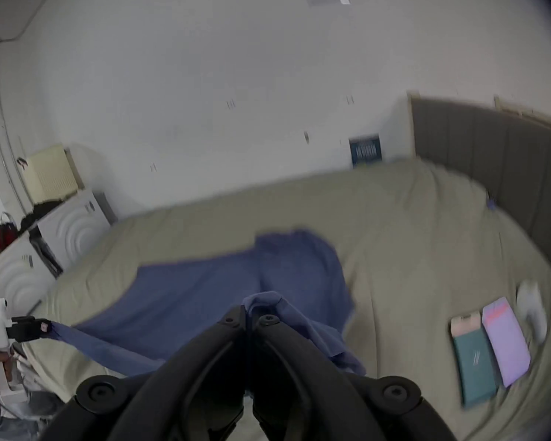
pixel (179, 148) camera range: 112.3 cm.
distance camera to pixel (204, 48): 82.6 cm.
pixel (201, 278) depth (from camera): 53.5 cm.
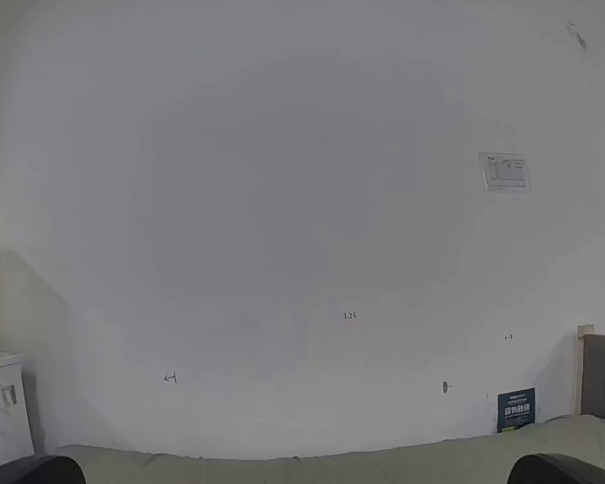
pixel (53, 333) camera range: 122.4 cm.
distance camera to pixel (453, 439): 114.5 cm.
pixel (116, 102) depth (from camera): 138.3 cm.
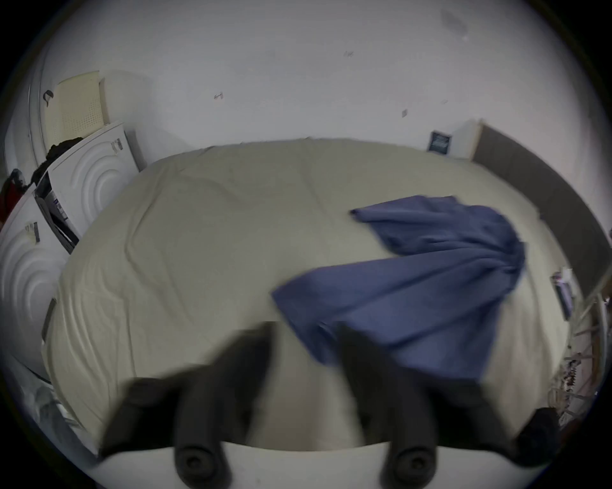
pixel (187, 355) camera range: 15.8 cm.
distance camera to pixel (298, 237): 28.9 cm.
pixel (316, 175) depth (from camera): 44.5 cm.
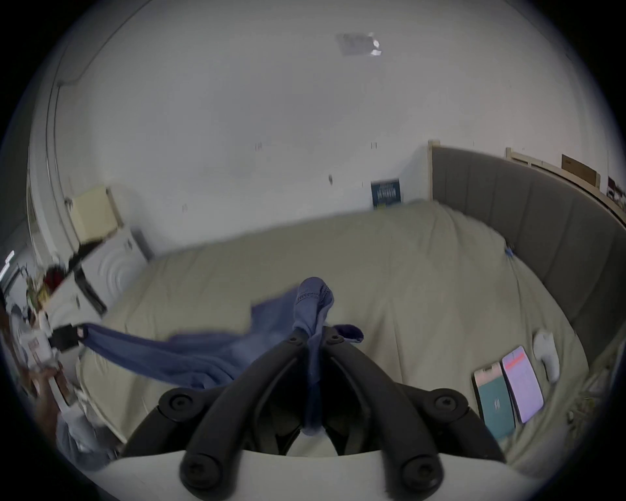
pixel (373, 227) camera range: 75.2 cm.
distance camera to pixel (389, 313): 39.1 cm.
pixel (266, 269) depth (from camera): 66.7 cm.
